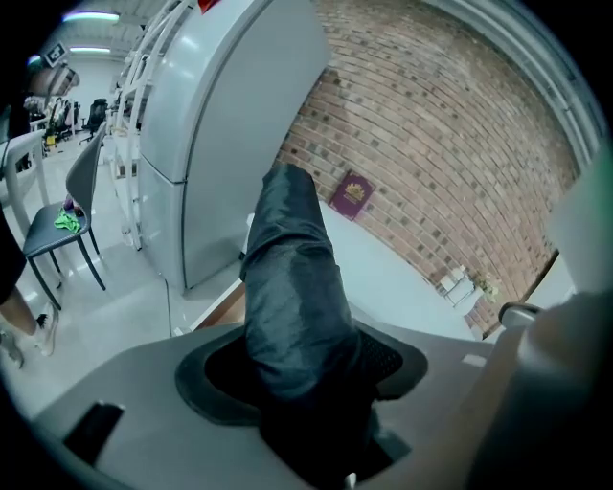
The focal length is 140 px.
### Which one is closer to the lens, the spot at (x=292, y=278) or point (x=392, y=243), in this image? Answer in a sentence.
I'd say the spot at (x=292, y=278).

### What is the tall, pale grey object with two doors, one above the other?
It appears to be a refrigerator.

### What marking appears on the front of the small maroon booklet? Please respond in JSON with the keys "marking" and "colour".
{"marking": "emblem", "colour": "gold"}

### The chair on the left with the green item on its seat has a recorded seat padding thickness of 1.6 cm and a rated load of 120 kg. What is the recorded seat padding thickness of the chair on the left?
1.6 cm

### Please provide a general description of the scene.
The photo is a wide-angle view of a bright indoor space with a pale floor, where a dark-sleeved arm-like object extends towards a white surface beside a brick-patterned wall. Tall grey and white furnishings stand near the centre, and a chair and part of a person are visible on the left. Further seating and equipment can be seen in the background.

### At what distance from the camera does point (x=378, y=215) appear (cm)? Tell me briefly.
Somewhere near 72.7 centimeters.

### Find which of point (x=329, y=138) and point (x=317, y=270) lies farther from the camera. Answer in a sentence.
That would be point (x=329, y=138).

